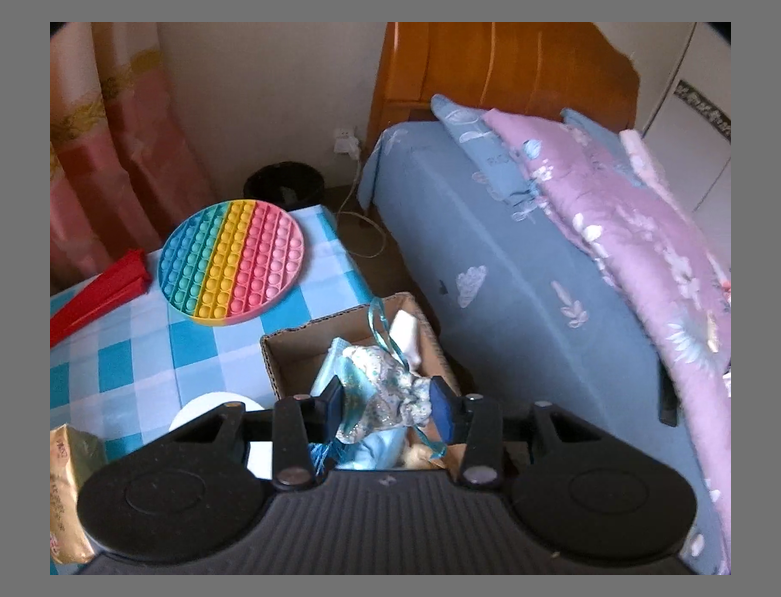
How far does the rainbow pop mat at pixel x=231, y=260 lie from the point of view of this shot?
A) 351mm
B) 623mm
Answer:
A
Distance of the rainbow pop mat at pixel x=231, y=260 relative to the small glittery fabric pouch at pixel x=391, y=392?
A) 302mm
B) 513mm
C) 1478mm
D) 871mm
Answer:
A
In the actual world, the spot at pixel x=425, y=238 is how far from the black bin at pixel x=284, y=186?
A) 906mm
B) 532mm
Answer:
B
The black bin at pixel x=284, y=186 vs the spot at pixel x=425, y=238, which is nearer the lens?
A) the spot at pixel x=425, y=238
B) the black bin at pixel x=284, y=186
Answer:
A
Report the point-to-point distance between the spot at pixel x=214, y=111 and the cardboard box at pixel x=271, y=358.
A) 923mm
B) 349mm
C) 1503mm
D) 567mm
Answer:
A
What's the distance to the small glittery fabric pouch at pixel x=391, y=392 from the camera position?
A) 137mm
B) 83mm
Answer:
A
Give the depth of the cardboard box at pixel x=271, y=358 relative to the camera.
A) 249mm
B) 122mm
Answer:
A
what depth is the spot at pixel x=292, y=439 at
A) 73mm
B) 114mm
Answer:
A
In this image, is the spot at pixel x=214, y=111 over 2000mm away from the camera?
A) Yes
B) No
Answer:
B
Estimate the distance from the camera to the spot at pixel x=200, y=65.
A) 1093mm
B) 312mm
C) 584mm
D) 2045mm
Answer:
C
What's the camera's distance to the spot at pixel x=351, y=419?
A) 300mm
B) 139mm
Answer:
B
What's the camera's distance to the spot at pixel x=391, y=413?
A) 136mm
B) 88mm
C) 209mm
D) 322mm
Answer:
A
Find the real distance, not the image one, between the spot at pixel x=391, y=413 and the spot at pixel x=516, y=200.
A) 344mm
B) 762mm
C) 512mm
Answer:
B
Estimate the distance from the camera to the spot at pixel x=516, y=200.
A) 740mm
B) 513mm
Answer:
A
